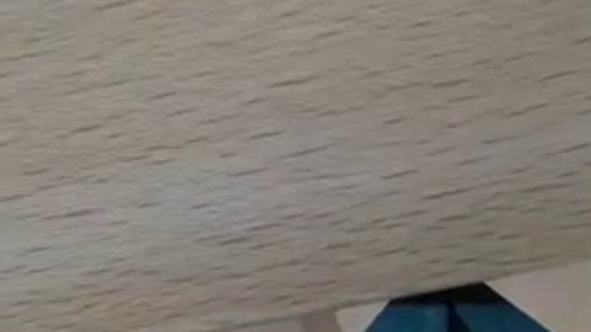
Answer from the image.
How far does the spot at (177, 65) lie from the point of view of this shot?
3.5 inches
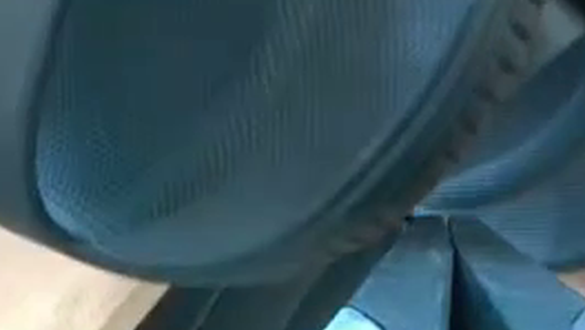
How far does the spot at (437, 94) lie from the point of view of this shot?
3.7 inches
